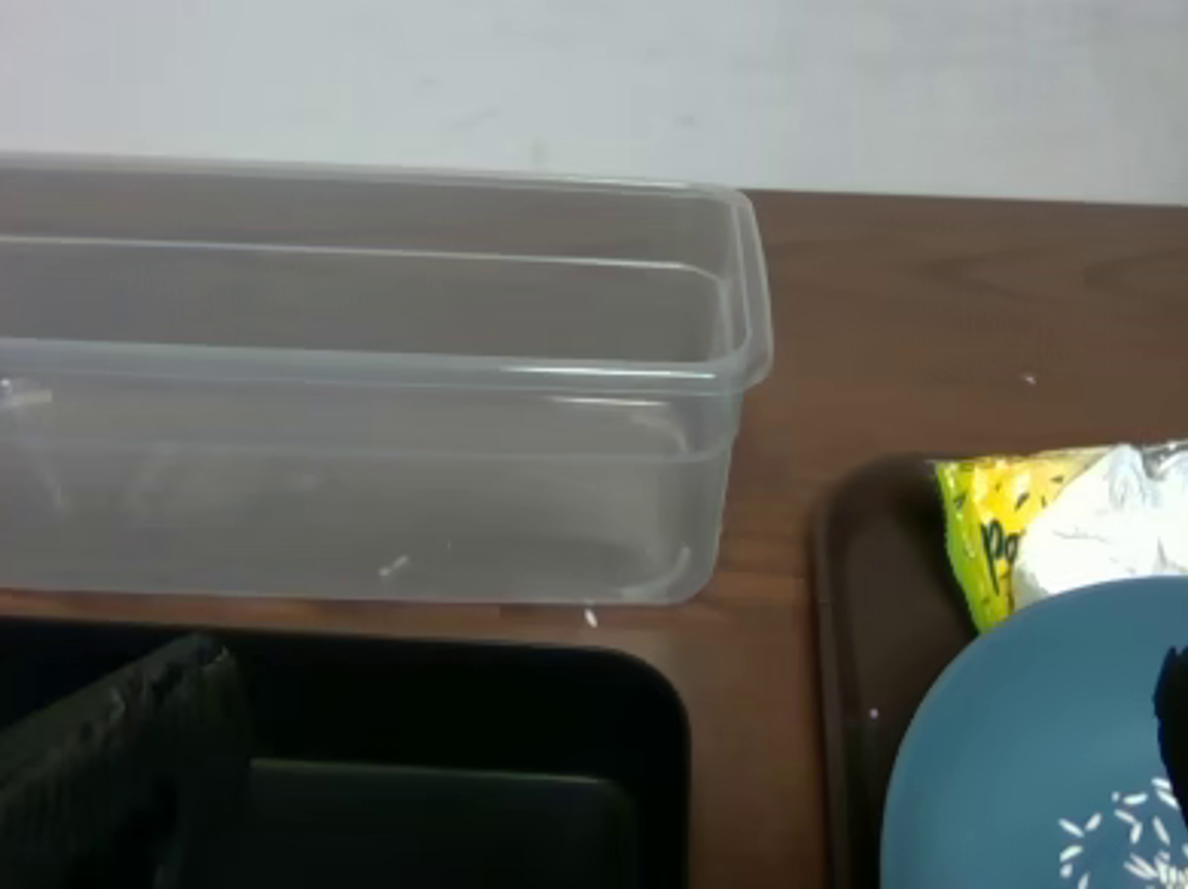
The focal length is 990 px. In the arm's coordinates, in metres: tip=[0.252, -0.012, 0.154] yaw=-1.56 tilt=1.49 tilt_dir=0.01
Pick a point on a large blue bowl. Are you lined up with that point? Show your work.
Large blue bowl: at (1031, 753)
Where the gripper would land, going straight down: below the image
Gap right in the image ~ 0.096 m
Gap up in the image ~ 0.101 m
Image right, in the arm's axes = (cos(yaw), sin(yaw)) = (cos(-1.56), sin(-1.56)) = (0.011, -1.000)
Image up, in the arm's axes = (-sin(yaw), cos(yaw)) = (1.000, 0.011)
Move = gap right * image right + gap up * image up = 0.096 * (0.011, -1.000) + 0.101 * (1.000, 0.011) = (0.102, -0.095) m
Target = tip + move = (0.252, -0.012) + (0.102, -0.095) = (0.354, -0.107) m
Length of the move = sqrt(0.102**2 + (-0.095)**2) = 0.139 m
Lined up (within 0.02 m)? 0.139 >= 0.02, so no
